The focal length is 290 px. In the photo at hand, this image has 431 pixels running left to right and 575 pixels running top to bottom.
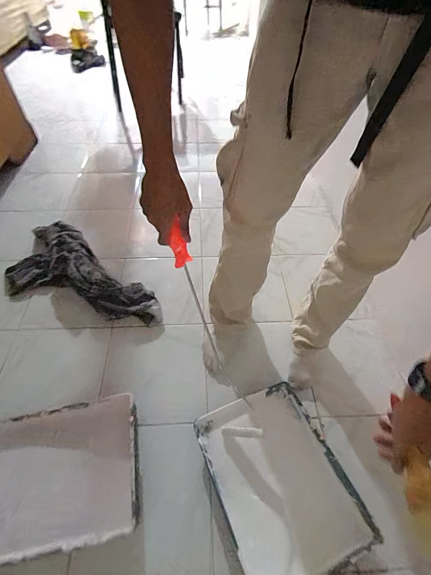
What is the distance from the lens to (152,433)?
759 mm

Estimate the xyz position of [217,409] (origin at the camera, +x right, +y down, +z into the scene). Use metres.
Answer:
(0.004, 0.320, 0.761)

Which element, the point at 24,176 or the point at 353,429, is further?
the point at 24,176

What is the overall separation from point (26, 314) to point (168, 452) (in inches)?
25.49

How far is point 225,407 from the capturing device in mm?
757

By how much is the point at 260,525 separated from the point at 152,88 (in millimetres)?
826

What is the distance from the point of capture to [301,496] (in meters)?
0.648

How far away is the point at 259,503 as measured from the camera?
25.03 inches

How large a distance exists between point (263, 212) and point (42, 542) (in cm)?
79.6

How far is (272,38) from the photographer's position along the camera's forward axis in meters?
0.423

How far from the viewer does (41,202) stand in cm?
155.1

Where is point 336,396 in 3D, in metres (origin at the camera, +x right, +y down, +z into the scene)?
(0.343, 0.310, 0.833)

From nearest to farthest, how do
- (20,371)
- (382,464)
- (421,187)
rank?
(421,187) → (382,464) → (20,371)

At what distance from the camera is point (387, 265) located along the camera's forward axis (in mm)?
572

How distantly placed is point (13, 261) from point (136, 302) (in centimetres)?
79.4

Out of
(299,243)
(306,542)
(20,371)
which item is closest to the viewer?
(306,542)

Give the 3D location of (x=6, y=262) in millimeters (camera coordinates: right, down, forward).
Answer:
(-951, -113, 1305)

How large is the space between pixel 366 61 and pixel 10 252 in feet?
4.874

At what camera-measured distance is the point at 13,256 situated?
1340 mm

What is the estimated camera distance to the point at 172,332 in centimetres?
93.9

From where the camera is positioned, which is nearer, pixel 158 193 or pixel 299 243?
pixel 158 193

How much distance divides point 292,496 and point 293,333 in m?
0.402
